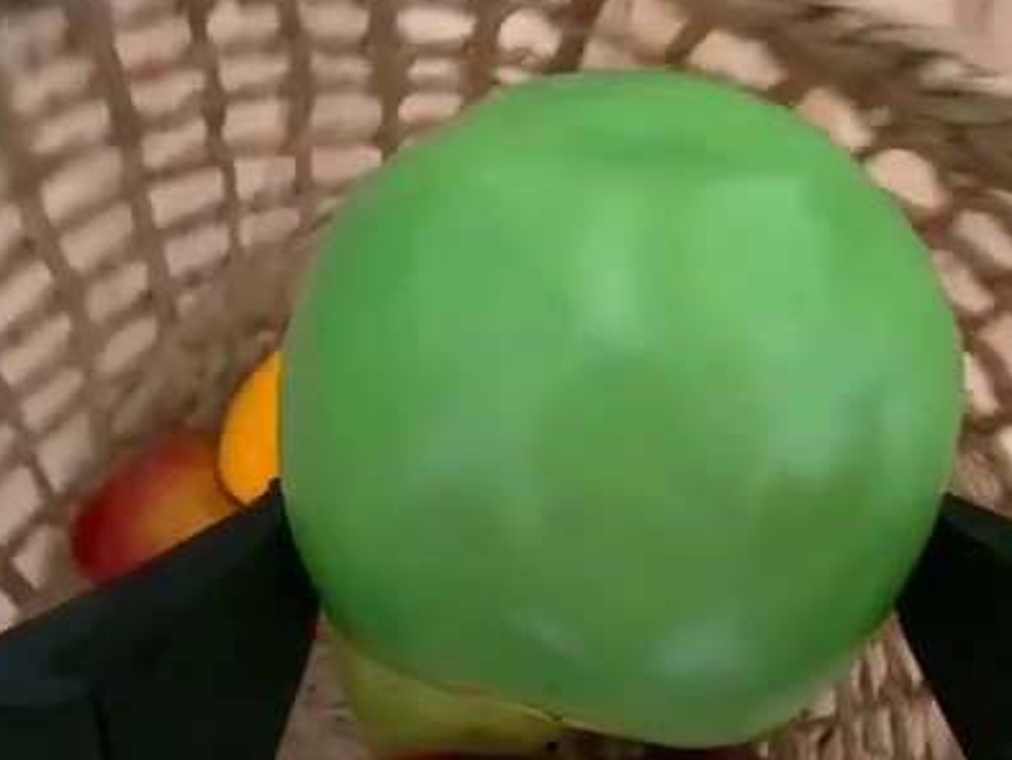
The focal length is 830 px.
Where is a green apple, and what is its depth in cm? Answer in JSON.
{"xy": [617, 401], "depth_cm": 7.3}
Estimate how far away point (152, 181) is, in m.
0.233
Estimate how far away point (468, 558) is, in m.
0.077
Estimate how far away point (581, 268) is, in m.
0.074
